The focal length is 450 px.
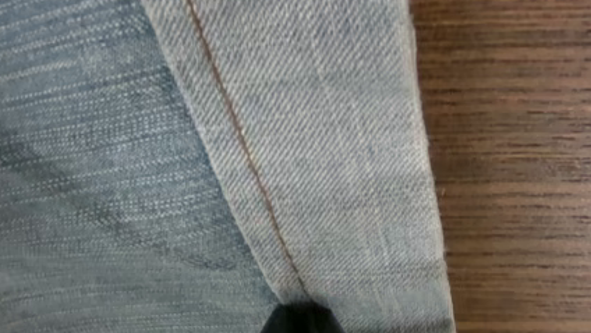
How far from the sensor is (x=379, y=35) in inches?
2.75

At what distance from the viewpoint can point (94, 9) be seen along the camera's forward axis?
0.08 meters

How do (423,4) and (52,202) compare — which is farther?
(52,202)

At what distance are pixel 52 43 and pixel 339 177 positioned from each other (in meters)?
0.06

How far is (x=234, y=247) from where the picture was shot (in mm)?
93

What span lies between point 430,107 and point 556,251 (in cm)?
4.1

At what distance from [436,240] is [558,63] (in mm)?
37

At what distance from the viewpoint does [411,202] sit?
0.268 ft

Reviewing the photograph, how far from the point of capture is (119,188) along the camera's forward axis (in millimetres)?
91

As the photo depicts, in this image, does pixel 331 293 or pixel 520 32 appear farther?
pixel 331 293

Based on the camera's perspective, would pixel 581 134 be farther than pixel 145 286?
No

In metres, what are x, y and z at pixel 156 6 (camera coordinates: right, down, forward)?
(-0.022, -0.026, 0.073)

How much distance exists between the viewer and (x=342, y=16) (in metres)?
0.07

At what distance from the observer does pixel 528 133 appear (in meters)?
0.08

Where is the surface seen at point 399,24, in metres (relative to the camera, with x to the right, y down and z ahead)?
(0.016, -0.022, 0.069)

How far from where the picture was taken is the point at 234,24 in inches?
2.82

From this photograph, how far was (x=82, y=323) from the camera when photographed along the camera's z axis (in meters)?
0.11

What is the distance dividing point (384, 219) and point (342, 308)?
0.02 m

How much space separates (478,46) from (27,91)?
8.1 centimetres

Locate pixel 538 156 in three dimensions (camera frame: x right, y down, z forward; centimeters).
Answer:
(4.4, -0.2, 7.9)
